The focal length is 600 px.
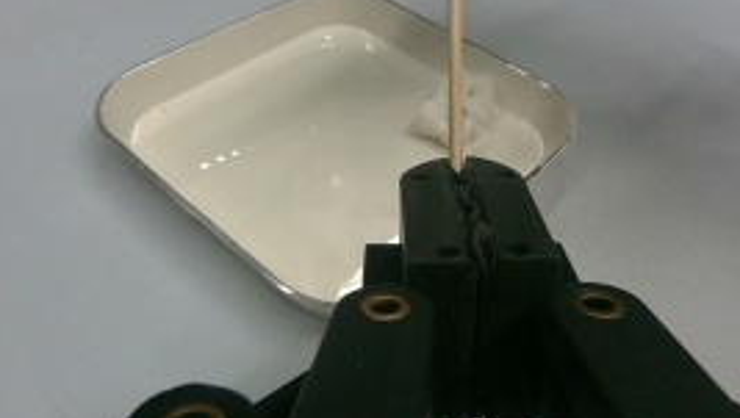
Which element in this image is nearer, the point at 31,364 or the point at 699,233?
the point at 31,364

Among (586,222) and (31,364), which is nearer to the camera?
(31,364)

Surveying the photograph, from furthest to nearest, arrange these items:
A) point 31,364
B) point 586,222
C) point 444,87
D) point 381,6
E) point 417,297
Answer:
point 381,6 → point 444,87 → point 586,222 → point 31,364 → point 417,297

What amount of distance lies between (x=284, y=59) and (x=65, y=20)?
111mm

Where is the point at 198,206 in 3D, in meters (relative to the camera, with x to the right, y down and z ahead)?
(-0.062, -0.001, 0.222)

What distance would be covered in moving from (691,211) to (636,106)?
6.7cm

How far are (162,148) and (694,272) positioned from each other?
20.9cm

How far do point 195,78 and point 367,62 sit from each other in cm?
8.0

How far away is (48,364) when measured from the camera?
0.594ft

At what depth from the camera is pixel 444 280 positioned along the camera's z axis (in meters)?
0.08

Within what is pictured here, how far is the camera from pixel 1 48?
0.28 meters

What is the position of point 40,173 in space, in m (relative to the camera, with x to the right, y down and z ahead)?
(-0.124, -0.014, 0.230)

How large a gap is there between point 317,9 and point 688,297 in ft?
0.69

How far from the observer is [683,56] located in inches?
12.34

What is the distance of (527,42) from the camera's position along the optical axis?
0.31 meters

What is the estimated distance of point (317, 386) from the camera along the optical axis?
6.1cm

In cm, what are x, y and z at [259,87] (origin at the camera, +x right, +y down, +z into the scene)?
(-4.9, -5.4, 26.8)

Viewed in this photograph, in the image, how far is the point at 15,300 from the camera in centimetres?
19.4

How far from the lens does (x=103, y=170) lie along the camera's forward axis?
23.3cm

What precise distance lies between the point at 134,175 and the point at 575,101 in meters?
0.20

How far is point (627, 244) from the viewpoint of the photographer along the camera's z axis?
22.4 centimetres

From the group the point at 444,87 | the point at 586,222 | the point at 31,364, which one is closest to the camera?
the point at 31,364

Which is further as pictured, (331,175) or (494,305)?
(331,175)
